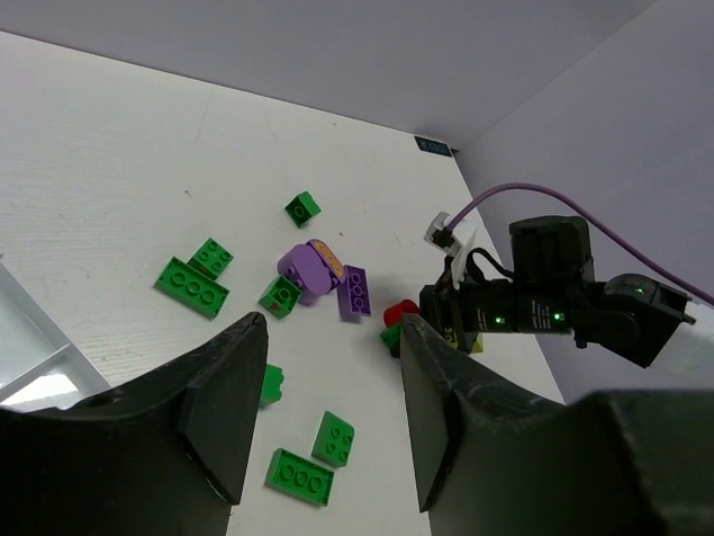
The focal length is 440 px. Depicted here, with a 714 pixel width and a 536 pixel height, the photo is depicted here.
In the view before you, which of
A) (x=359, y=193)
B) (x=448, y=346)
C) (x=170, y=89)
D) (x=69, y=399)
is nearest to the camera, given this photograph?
(x=448, y=346)

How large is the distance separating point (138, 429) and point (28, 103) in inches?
18.69

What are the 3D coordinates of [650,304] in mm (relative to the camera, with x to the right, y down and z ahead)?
(256, 32, 385)

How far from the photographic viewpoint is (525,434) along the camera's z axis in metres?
0.044

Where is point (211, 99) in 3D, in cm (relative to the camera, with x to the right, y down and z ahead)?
(-18.3, -21.2, 55.3)

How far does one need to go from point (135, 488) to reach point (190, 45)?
554mm

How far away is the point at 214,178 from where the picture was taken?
50.3 centimetres

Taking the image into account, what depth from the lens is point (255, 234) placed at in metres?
0.507

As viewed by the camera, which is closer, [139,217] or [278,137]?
[139,217]

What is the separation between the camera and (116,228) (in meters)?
0.406

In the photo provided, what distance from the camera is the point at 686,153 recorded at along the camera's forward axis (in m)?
0.693

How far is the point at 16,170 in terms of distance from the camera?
37.2 centimetres

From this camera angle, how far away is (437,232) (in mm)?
476

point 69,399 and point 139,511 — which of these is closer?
point 139,511

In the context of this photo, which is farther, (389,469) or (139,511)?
(389,469)

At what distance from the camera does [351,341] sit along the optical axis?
52.9cm

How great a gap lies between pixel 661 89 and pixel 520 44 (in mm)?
239

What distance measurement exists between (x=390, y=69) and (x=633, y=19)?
43.0 centimetres

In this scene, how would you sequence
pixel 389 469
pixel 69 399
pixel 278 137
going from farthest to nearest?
pixel 278 137, pixel 389 469, pixel 69 399

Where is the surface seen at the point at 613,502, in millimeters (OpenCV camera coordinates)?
(20, 18, 35)

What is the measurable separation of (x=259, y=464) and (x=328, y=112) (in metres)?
0.525

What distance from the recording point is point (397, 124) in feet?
2.625

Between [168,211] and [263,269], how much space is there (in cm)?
11.7
